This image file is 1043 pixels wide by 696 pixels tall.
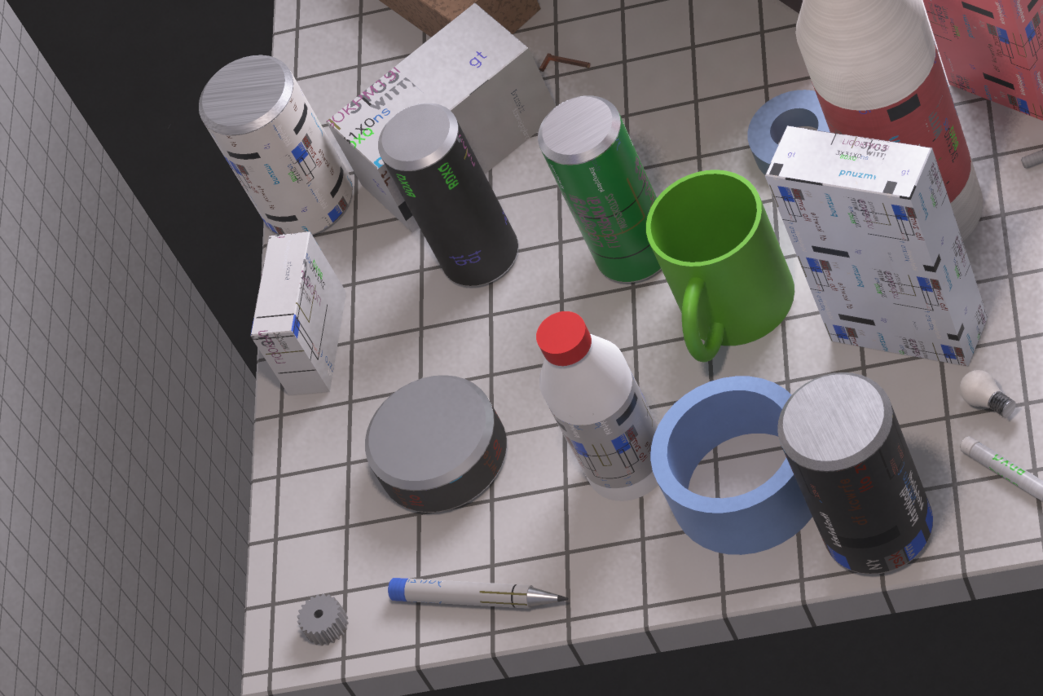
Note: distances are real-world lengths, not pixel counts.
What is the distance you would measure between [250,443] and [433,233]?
1.143 m

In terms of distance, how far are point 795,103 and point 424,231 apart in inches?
10.02

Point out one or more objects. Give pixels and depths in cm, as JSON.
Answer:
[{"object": "box", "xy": [298, 313], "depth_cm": 202.8}, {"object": "bulb", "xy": [985, 393], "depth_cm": 189.2}]

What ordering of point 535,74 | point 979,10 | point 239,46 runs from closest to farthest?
point 979,10 → point 535,74 → point 239,46

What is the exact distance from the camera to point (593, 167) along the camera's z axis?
6.384ft

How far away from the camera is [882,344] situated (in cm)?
194.7

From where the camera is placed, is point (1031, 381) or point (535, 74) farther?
point (535, 74)

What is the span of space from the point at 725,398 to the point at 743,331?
74mm

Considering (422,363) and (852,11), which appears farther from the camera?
(422,363)

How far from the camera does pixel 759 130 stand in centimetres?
205.9

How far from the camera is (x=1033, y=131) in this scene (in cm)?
201.5

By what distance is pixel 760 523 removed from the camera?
1876 mm

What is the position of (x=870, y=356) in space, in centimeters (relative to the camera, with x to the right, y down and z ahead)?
(21.4, 0.5, 195.5)

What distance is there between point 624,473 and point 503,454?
9.7cm

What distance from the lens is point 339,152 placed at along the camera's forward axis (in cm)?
218.7

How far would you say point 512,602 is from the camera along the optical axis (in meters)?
1.919

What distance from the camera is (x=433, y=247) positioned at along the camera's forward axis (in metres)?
2.057

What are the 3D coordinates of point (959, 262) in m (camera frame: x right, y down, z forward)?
(0.259, -0.051, 1.884)
